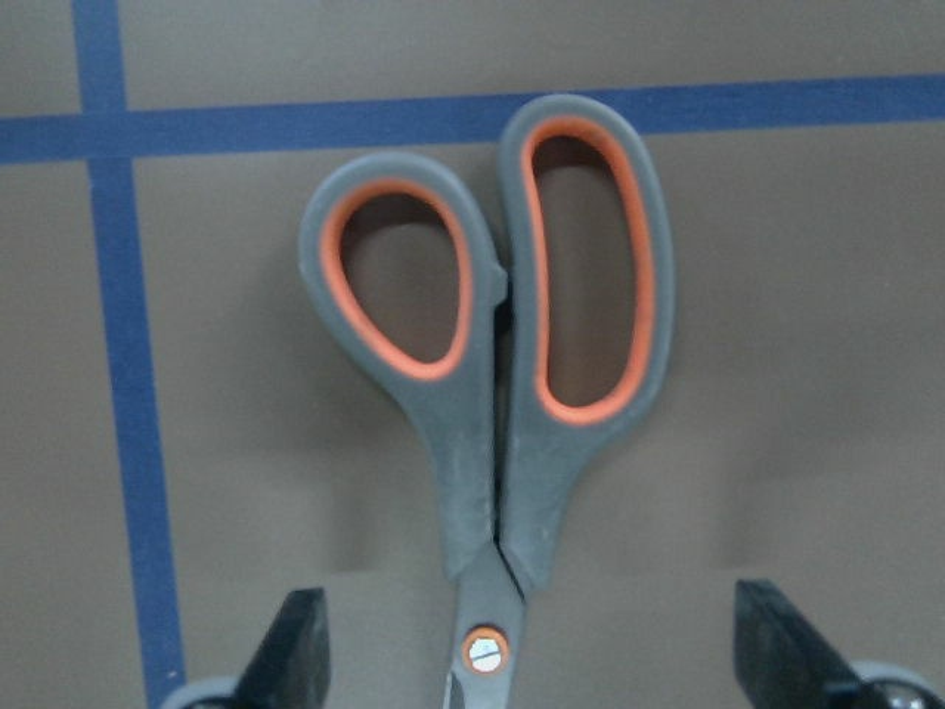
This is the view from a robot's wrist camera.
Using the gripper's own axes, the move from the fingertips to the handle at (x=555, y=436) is 1 cm right, 4 cm up and 1 cm back.
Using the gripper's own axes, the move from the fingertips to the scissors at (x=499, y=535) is 1 cm left, 2 cm up and 1 cm back.
